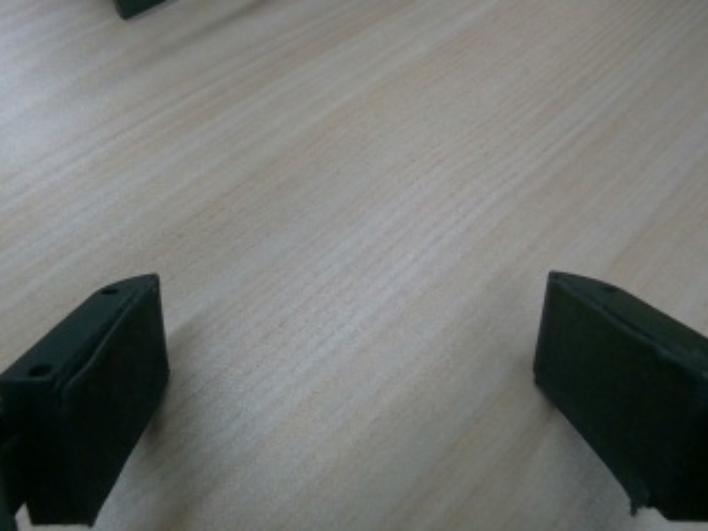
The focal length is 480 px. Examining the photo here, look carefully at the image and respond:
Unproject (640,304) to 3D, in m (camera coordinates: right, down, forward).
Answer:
(0.044, 0.006, 0.078)

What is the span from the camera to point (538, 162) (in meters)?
0.137

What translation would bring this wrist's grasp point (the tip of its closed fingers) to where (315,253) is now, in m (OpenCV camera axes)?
(-0.010, -0.009, 0.004)

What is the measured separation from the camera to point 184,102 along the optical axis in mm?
138

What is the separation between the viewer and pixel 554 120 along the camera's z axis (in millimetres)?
145

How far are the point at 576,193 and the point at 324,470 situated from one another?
0.096 m

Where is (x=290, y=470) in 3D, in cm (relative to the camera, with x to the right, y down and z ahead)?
(-1.3, 4.0, 9.4)

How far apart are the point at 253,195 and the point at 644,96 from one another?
0.404 feet

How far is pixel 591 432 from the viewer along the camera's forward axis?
0.080 meters

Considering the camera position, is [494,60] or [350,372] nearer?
[350,372]

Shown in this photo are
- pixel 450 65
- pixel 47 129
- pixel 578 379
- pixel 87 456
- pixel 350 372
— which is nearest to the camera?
pixel 87 456

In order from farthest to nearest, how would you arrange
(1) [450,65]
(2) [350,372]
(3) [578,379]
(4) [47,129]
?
1. (1) [450,65]
2. (4) [47,129]
3. (2) [350,372]
4. (3) [578,379]

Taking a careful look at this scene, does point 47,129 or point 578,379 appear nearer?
point 578,379

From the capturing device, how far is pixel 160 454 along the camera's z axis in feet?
0.304

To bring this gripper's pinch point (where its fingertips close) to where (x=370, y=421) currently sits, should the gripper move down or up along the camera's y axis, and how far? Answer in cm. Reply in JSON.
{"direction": "down", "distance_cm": 2.6}

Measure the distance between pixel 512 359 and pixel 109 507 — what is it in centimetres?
8.8

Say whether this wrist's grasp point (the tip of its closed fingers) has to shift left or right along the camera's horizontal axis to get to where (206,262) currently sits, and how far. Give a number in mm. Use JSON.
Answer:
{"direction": "left", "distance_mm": 36}

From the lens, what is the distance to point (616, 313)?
0.075 meters

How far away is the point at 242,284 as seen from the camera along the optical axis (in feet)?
0.366

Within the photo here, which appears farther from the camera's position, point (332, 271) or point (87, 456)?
point (332, 271)

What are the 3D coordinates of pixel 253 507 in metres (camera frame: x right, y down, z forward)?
(-0.019, 0.047, 0.090)

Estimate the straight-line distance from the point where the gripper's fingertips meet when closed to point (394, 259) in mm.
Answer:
13

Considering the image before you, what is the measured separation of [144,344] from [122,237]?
47mm

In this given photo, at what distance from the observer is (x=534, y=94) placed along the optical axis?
0.150m

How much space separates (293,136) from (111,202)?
0.052 m

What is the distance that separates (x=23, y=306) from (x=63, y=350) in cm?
5.8

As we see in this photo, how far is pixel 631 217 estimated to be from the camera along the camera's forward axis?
0.130m
